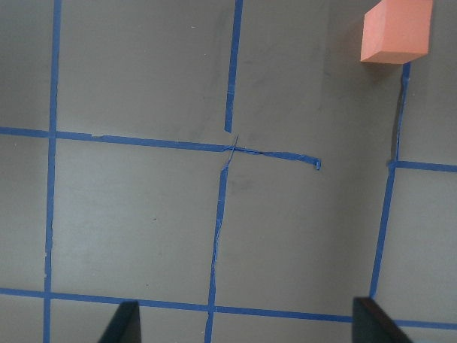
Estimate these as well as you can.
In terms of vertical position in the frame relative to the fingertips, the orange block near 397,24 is further up.
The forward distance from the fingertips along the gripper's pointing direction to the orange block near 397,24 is 28 centimetres.
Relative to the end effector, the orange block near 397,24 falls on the right.
